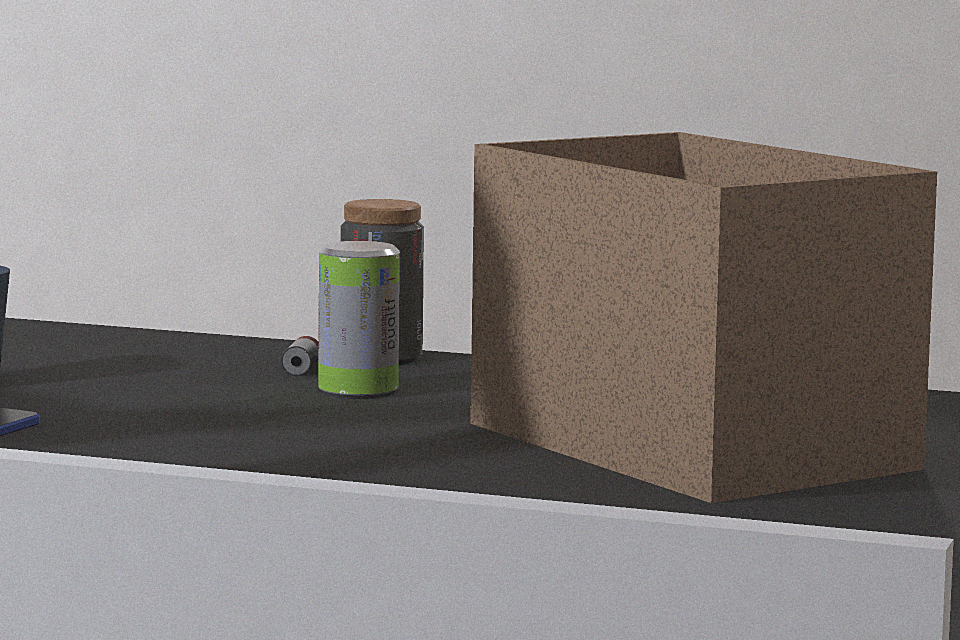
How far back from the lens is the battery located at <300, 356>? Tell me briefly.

Maybe 2.28 m.

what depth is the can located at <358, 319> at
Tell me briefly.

Roughly 2.17 m.

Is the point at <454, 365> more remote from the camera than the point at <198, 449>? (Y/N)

Y.

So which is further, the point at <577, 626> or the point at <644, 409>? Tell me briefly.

The point at <644, 409> lies farther out.

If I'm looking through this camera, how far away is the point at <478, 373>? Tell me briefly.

I'd say 2.09 m.

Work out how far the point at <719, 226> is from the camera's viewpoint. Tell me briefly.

Roughly 1.82 m.

